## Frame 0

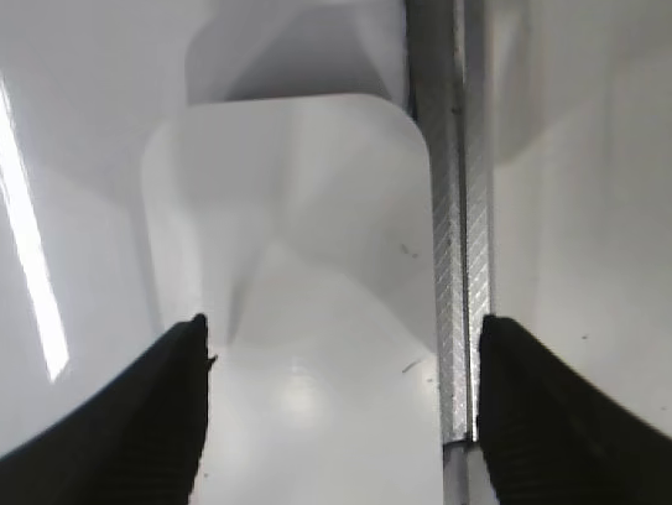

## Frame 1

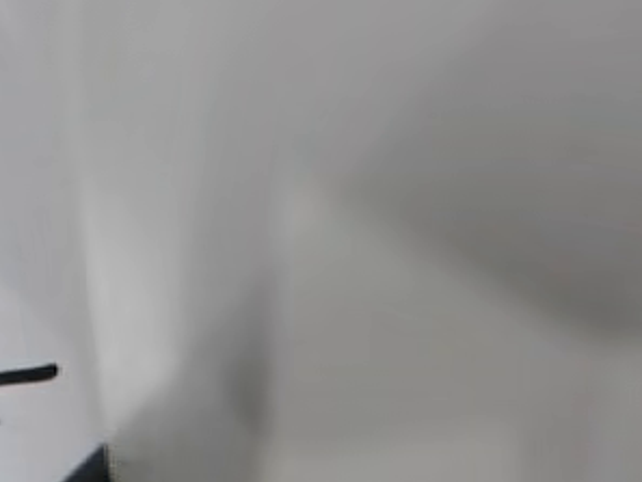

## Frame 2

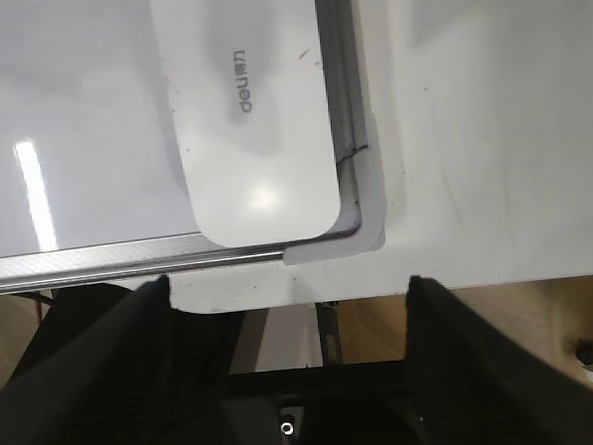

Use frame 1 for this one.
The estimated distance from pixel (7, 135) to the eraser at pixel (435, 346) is 2.8 inches.
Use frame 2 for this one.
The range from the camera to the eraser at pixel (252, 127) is 7.4 inches.
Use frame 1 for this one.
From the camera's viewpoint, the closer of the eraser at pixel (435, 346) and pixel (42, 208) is the eraser at pixel (435, 346).
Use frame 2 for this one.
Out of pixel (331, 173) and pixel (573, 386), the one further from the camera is pixel (331, 173).
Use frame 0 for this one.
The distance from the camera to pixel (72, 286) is 6.8 inches.
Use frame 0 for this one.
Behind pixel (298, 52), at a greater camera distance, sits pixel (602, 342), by 1.2 inches.
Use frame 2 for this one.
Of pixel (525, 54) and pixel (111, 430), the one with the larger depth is pixel (525, 54).
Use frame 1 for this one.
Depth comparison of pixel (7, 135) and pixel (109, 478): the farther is pixel (7, 135).
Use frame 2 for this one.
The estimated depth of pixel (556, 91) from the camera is 8.5 inches.
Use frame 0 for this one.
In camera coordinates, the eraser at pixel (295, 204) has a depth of 5.0 inches.
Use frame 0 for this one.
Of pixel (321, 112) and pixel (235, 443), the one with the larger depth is pixel (235, 443).
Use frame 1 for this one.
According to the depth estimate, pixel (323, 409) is 3.7 inches from the camera.
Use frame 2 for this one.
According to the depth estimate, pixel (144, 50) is 8.4 inches from the camera.
